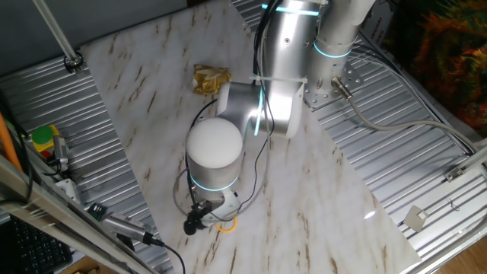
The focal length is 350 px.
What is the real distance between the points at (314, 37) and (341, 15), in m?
0.146
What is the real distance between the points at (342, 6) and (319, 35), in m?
0.139
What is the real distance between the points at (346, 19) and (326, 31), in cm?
8.0
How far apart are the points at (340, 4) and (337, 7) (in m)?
0.019
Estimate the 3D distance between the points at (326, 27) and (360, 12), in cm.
11.0
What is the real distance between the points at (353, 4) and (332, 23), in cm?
10.3
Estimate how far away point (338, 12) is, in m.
0.950
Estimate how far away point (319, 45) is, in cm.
107.3
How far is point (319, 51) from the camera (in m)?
1.093
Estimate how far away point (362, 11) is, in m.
0.931
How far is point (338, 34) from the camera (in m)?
1.006
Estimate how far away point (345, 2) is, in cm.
90.3
